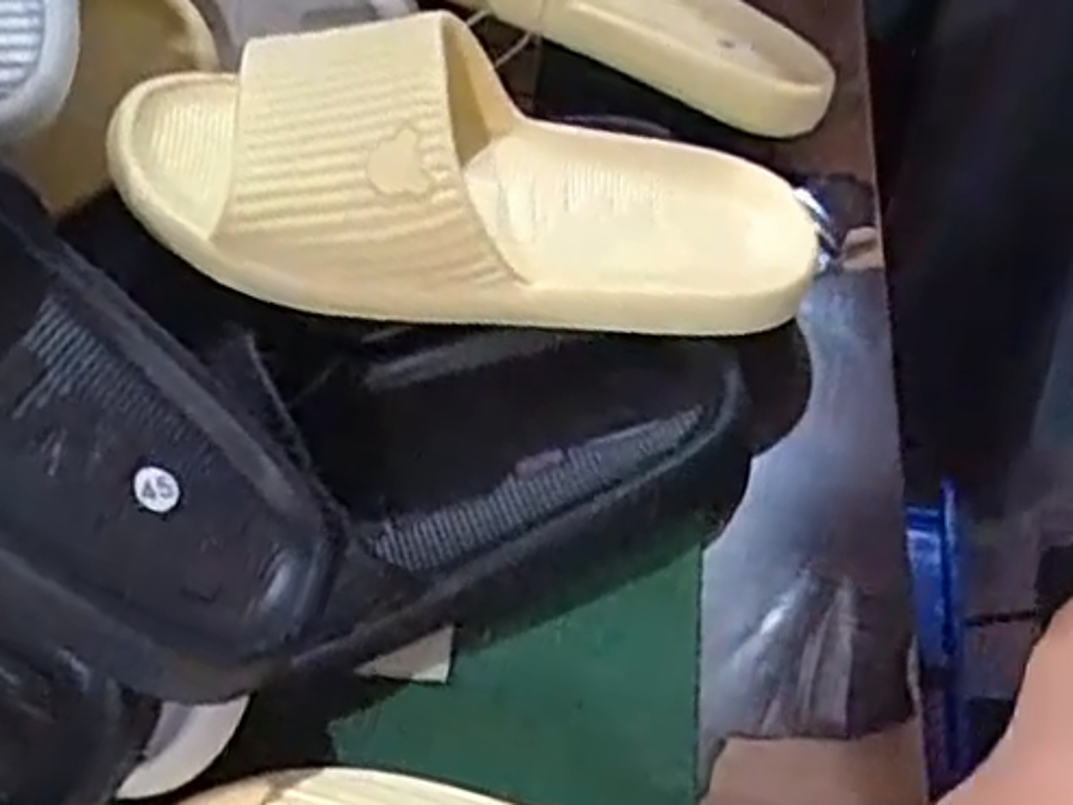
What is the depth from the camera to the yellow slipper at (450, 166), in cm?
45.6
